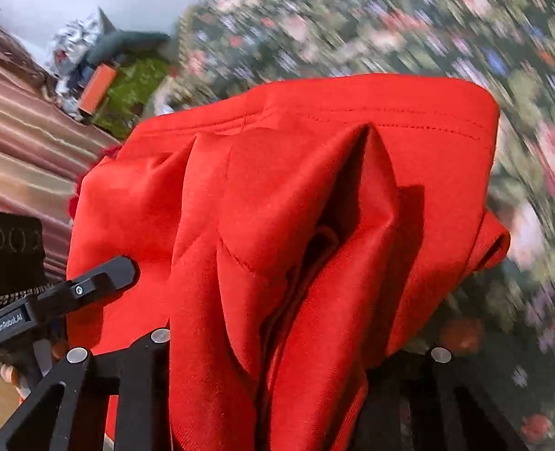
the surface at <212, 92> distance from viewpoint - 44.4 centimetres
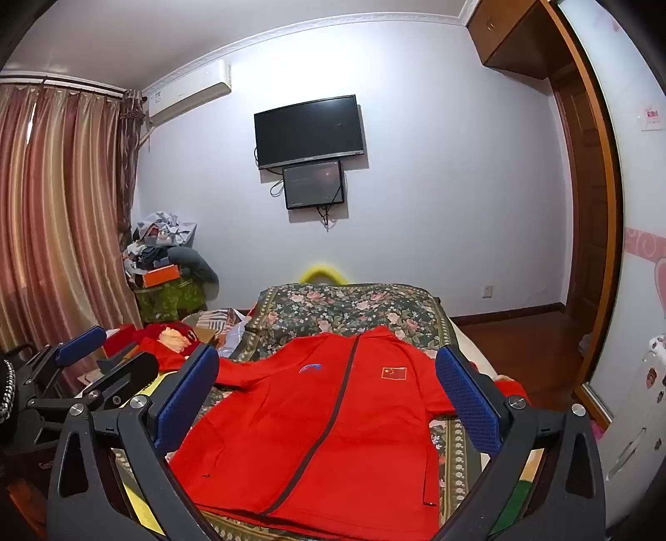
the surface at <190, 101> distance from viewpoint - 146.1 centimetres
